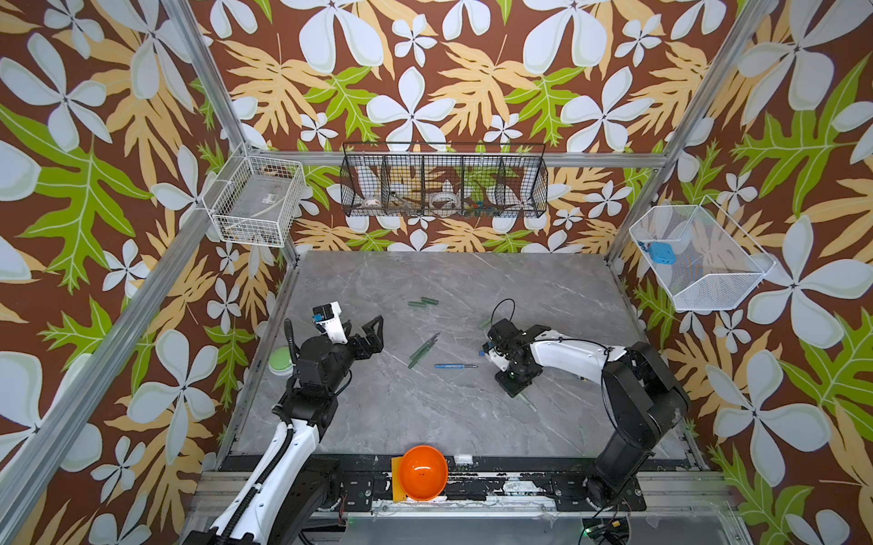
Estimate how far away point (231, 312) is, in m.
0.900
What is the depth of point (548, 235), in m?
1.200
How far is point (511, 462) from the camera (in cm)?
81.9
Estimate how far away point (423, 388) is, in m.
0.915
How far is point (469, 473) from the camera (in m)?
0.788
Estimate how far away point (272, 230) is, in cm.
78.9
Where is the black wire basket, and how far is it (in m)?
(386, 182), 0.987 m
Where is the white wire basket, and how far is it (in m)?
(255, 200), 0.871 m
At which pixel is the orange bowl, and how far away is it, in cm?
(423, 473), 78.1 cm
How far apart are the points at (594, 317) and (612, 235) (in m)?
0.338
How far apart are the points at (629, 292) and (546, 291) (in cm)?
30.7
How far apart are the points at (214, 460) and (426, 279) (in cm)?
77.6
